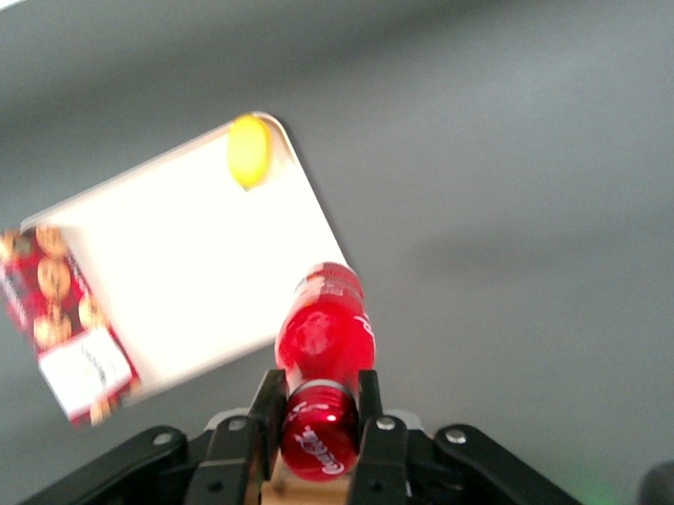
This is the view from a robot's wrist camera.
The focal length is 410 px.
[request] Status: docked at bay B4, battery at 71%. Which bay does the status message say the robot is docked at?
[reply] The robot is docked at bay B4.
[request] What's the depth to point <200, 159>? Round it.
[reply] 47 centimeters.
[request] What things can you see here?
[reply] I can see a pale tray, a yellow oval object, a red bottle, a red package with round biscuits pictured on it, and black gripper fingers on a grey surface.
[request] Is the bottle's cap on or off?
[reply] It looks on
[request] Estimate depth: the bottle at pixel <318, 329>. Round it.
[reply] 17 centimeters.
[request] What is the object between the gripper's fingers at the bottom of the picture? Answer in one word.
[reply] Bottle
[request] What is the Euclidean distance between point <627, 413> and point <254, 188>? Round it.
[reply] 57 centimeters.
